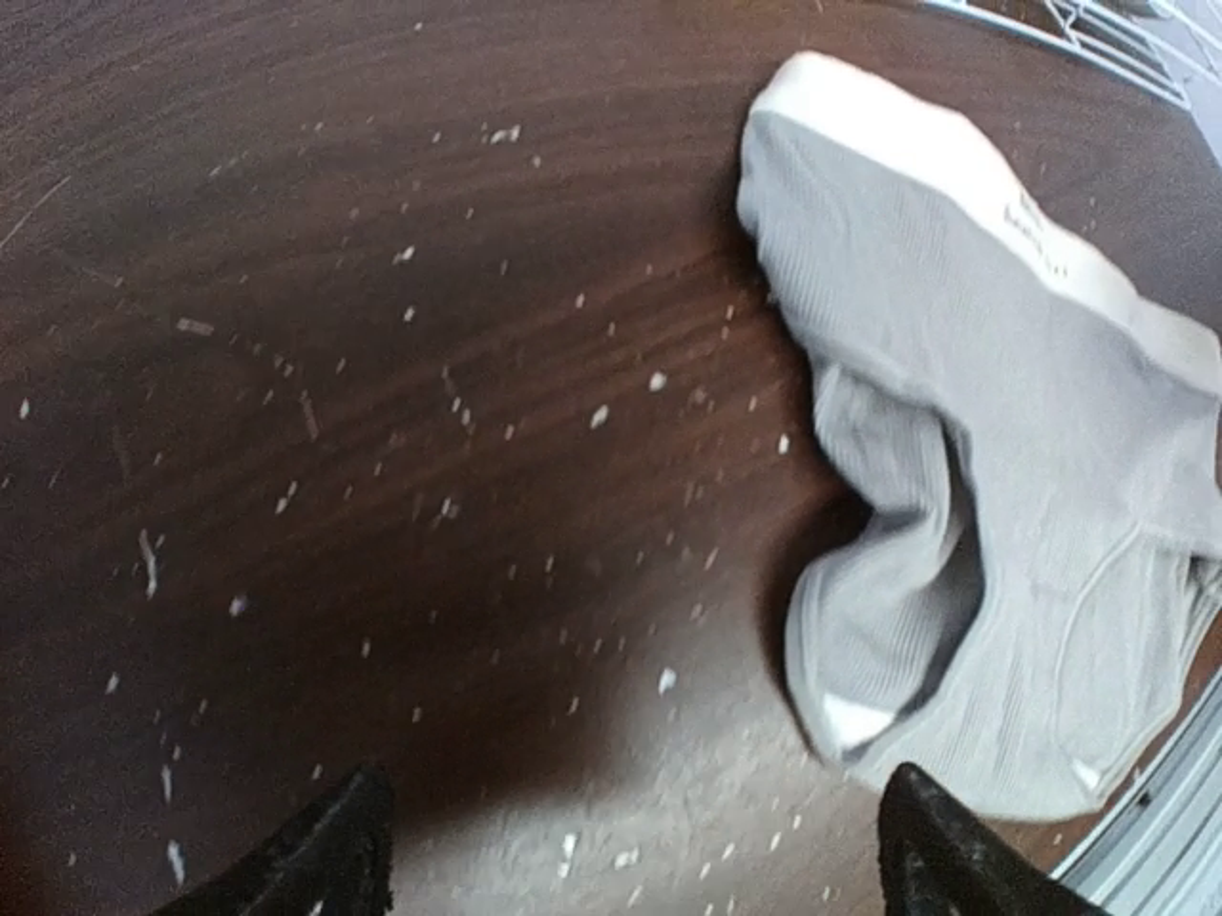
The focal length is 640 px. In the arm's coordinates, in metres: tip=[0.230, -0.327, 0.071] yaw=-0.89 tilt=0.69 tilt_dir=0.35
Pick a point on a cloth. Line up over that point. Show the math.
Cloth: at (1016, 409)
Spot straight below the gripper: (574, 736)
Offset right in the picture ≈ 0.159 m
Offset up in the picture ≈ 0.099 m
Picture right, in the arm's axes = (cos(yaw), sin(yaw)) = (cos(-0.89), sin(-0.89)) = (0.629, -0.777)
Picture up, in the arm's axes = (-sin(yaw), cos(yaw)) = (0.777, 0.629)
Move = offset right × picture right + offset up × picture up = 0.159 × (0.629, -0.777) + 0.099 × (0.777, 0.629) = (0.177, -0.061) m
Target = tip + move = (0.230, -0.327) + (0.177, -0.061) = (0.407, -0.388) m
Distance to move = √(0.177² + (-0.061)²) = 0.187 m
Lined up already (within 0.02 m)? 0.187 ≥ 0.02, so no
